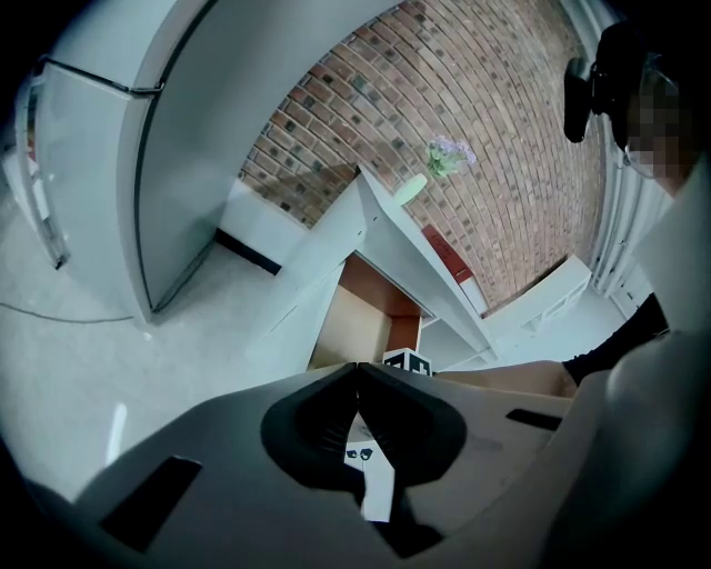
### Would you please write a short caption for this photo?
Wide-angle view of an open drawer

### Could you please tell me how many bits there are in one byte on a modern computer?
Eight bits

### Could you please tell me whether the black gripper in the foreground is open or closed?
The gripper looks closed, with its tips together.

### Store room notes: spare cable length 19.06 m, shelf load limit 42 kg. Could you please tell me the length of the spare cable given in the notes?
19.06 m

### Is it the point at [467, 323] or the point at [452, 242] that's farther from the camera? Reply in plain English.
The point at [452, 242] is farther.

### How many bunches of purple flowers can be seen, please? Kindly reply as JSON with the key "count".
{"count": 1}

